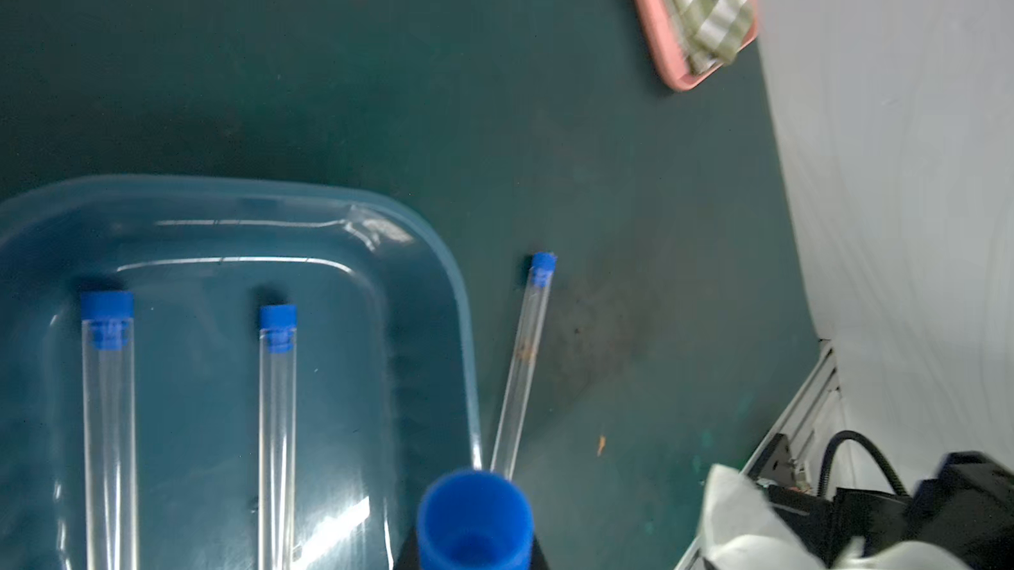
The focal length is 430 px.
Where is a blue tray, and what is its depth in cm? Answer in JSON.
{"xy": [212, 246], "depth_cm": 18.4}
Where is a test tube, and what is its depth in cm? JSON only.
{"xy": [105, 305], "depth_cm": 15.8}
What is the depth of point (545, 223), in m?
0.307
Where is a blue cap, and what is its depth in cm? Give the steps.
Location: (494, 562)
Opposite edges: (418, 537), (530, 550)
Apparent size = √((530 − 418)² + (550 − 537)²) = 113 px
True size ≈ 1.8 cm
Depth = focal length × true size ÷ apparent size = 430 × 1.8 ÷ 113 = 6.8 cm
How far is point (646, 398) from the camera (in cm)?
36.7
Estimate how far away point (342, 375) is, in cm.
21.9
